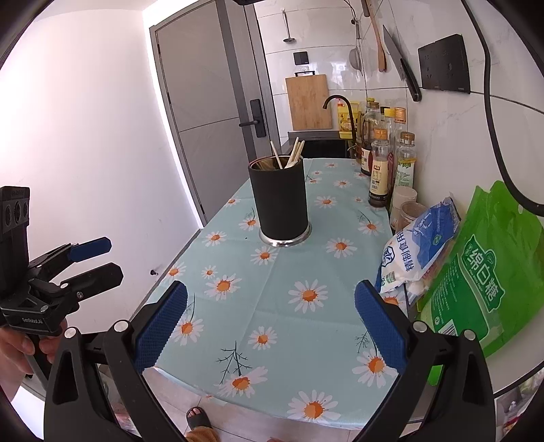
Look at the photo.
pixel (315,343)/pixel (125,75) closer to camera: Pixel (315,343).
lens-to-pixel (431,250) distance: 214 millimeters.
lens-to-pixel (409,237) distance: 285 millimeters.
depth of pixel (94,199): 1010 millimeters.
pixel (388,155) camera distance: 418 millimeters.
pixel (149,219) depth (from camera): 1493 millimeters.
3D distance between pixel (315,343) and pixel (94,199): 1484 millimeters.
